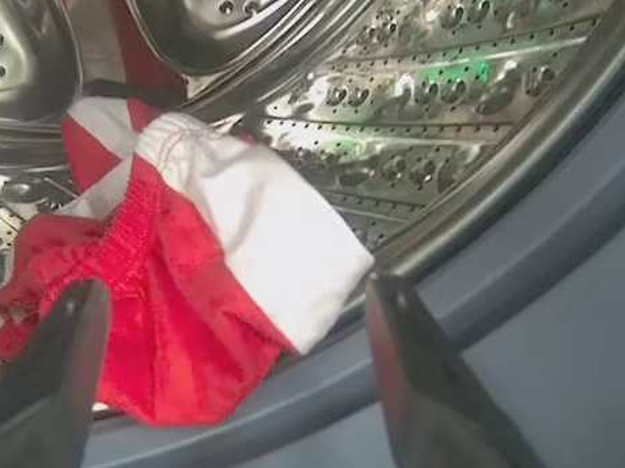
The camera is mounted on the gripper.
Query: What distance is there between the spot at pixel 46,52 and the spot at pixel 185,27? (Unit: cm)
Result: 8.2 centimeters.
Query: Let me check the distance from the spot at pixel 141,19 to the spot at pixel 171,26. (Unit: cm)
Result: 1.8 centimeters.
Query: Looking at this photo, what's the depth of the spot at pixel 141,19? (Unit: cm)
Result: 37.9 centimeters.
Query: What is the distance between the camera and the spot at pixel 171,26? (Unit: cm)
Result: 38.2 centimeters.
Query: Is the camera more than 29 centimeters away from the spot at pixel 185,27? True or false?
Result: True.
Query: The spot at pixel 60,57: less than 52 centimeters from camera? True or false?
Result: True.
Query: How far is the spot at pixel 46,52 from me, looking through this camera? (Unit: cm)
Result: 36.9 centimeters.
